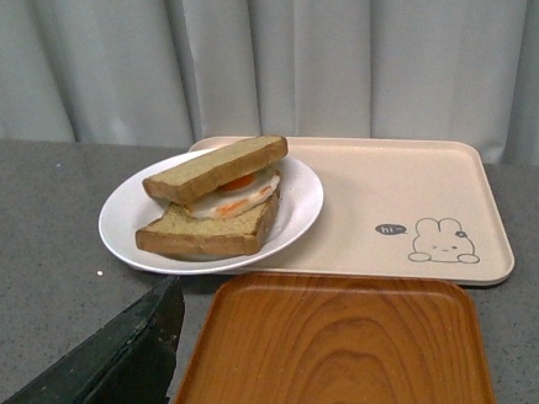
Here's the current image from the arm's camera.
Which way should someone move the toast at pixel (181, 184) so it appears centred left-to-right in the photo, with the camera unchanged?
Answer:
Right
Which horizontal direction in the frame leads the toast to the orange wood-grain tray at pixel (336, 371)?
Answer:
Right
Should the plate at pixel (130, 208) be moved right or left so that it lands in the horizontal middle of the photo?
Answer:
Right
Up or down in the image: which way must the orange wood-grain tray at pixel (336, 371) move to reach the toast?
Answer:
Up
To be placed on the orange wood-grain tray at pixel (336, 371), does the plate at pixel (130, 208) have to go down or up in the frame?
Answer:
Down
